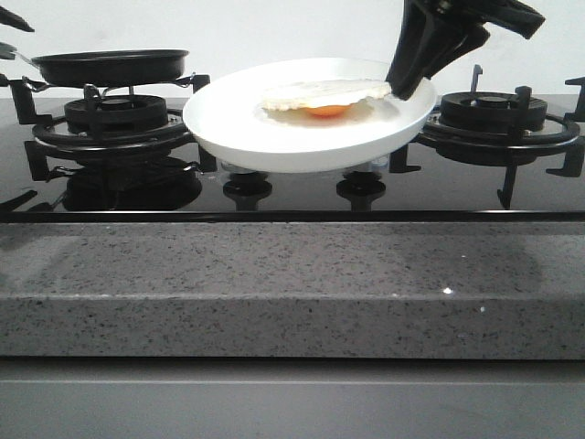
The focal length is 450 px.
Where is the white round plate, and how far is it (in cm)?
(224, 108), 37.8 cm
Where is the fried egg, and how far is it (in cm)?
(322, 98), 30.3 cm
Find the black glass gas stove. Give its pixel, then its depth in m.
(103, 155), 0.449 m
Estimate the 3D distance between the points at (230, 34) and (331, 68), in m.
0.411
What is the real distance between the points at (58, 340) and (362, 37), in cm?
66.9
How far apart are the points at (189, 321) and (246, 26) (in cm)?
63.2
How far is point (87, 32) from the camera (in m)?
0.755
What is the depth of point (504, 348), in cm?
24.0
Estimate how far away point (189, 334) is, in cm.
24.0
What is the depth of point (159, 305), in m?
0.234
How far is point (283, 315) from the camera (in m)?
0.235
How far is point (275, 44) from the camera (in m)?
0.754
